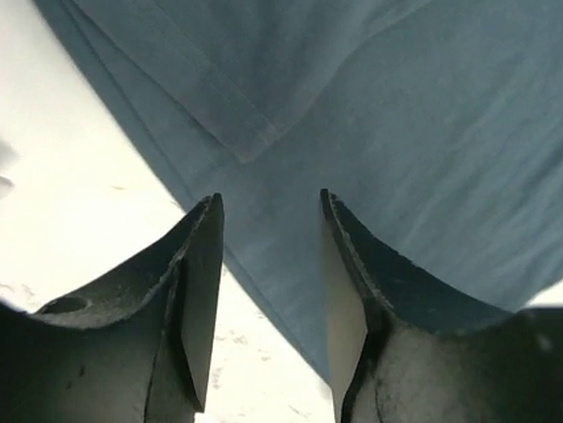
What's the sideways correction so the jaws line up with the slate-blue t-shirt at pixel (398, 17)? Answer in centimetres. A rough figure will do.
Roughly 5 cm right for the slate-blue t-shirt at pixel (398, 17).
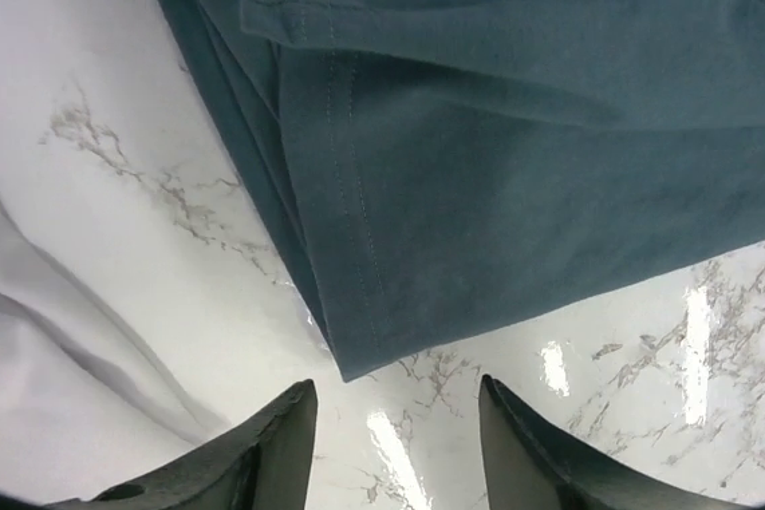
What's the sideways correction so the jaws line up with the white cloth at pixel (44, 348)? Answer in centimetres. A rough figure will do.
Roughly 11 cm left for the white cloth at pixel (44, 348).
